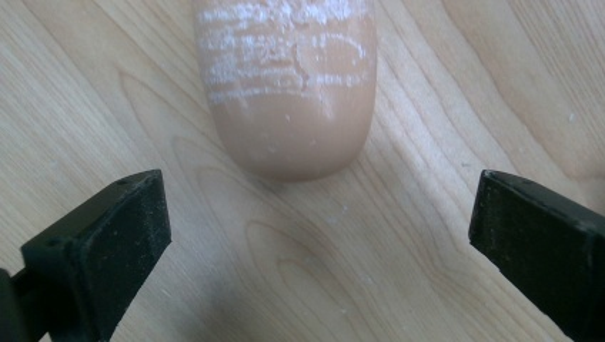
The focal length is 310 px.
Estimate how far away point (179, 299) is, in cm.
13.7
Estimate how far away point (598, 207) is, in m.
0.131
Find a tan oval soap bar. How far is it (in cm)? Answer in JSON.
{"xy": [288, 49], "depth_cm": 9.0}
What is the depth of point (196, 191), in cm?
12.7
